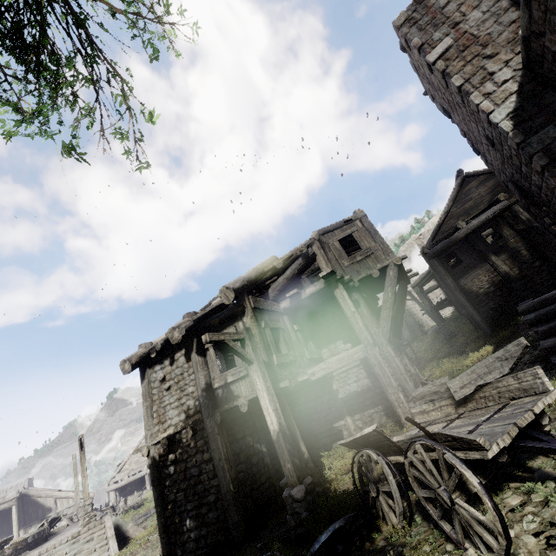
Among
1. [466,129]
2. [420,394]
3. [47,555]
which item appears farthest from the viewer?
[47,555]

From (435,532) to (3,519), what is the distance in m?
40.0

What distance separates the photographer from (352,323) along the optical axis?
9562mm

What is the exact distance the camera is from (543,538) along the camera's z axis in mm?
2807

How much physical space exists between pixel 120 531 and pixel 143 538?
2.53 metres

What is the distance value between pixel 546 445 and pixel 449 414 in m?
2.07

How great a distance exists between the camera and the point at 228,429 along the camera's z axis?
28.0 feet

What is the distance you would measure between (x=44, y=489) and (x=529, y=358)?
4571cm

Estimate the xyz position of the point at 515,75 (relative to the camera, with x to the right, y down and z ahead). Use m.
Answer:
(6.18, -5.28, 7.23)

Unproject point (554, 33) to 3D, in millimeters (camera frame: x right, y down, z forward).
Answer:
(5424, -4794, 5449)

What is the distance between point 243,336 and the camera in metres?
7.01

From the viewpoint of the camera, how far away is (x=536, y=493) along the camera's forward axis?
134 inches

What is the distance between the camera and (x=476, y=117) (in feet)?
28.7

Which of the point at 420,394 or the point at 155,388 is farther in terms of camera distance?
the point at 155,388

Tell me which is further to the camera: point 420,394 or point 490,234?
point 490,234

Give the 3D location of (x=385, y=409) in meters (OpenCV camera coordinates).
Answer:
(4.05, 4.97, 10.49)

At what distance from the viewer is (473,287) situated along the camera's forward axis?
54.6 feet

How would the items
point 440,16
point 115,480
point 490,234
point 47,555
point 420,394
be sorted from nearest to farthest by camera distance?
point 420,394, point 440,16, point 47,555, point 490,234, point 115,480

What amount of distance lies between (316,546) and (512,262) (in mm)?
18024

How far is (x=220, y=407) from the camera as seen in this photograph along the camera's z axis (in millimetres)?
8352

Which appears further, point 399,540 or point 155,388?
point 155,388

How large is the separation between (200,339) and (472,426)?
303 inches

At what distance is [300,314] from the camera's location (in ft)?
40.3
